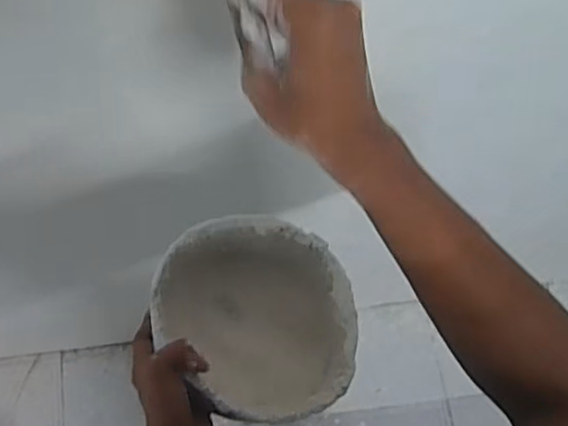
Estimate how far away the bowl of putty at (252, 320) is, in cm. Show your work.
Endpoints: (148, 315), (358, 315)
Real size ≈ 19.6 cm
Apparent size = 358 - 148 = 210 px
Focal length ≈ 630 px
Distance from the camera = focal length · real size / apparent size = 630 · 19.6 / 210 = 58.8 cm
